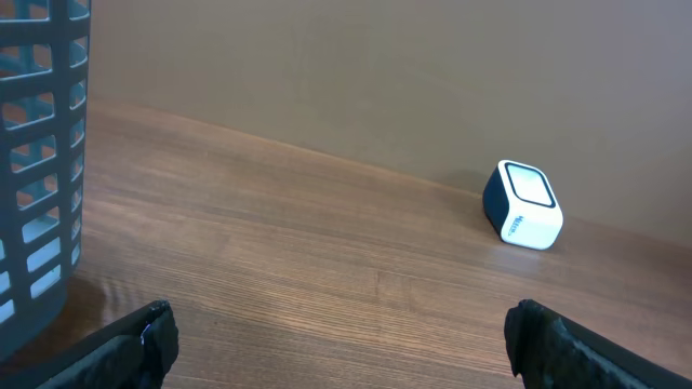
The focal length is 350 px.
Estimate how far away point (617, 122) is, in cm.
58.1
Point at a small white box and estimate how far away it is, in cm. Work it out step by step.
Location: (523, 203)
Edges: (482, 195), (563, 215)
Size in pixels = sqrt((563 - 482)**2 + (215 - 195)**2) = 83 px
Physical size ~ 12.3 cm
Distance = focal length * physical size / size in pixels = 350 * 12.3 / 83 = 51.9 cm
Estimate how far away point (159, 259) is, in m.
0.321
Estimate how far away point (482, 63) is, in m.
0.544
